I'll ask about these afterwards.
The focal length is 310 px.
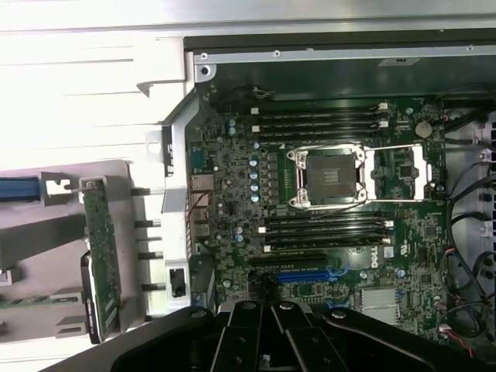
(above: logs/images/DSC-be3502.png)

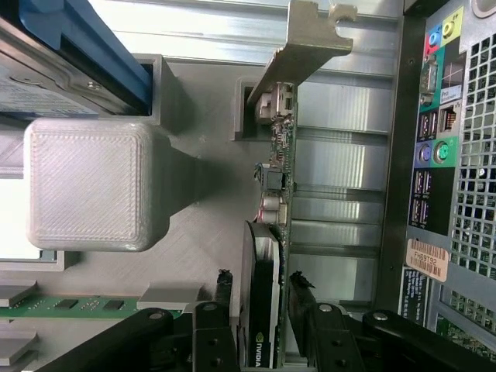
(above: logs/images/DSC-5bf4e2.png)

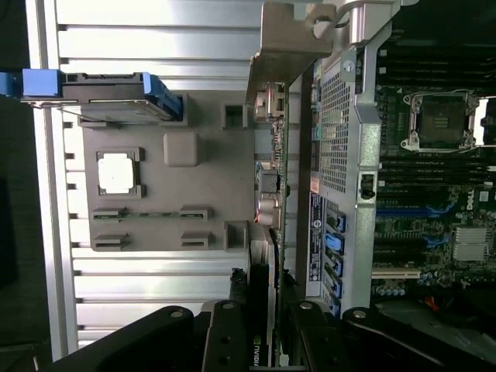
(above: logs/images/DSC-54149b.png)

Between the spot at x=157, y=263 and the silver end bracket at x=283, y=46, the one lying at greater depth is the spot at x=157, y=263.
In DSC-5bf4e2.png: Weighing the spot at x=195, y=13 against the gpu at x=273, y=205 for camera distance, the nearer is the gpu at x=273, y=205.
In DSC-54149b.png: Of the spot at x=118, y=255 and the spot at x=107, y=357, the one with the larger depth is the spot at x=118, y=255.
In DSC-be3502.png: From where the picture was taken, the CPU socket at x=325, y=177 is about 14.2 inches away.
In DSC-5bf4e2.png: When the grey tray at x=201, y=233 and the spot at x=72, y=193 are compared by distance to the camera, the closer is the spot at x=72, y=193.
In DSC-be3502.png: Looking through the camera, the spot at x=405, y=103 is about 14.3 inches away.
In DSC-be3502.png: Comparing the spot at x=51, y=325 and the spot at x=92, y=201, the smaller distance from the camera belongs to the spot at x=92, y=201.
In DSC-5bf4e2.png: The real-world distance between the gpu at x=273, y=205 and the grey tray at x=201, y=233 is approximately 3.3 inches.
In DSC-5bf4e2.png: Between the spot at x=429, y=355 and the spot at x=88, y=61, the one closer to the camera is the spot at x=429, y=355.
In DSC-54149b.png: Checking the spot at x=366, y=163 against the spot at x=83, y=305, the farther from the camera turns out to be the spot at x=83, y=305.
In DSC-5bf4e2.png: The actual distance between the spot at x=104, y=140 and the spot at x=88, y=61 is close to 2.3 inches.
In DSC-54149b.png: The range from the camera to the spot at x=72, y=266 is 16.4 inches.
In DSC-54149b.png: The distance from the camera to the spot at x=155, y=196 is 15.7 inches.
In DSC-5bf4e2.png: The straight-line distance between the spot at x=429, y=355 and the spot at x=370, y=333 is 0.8 inches.
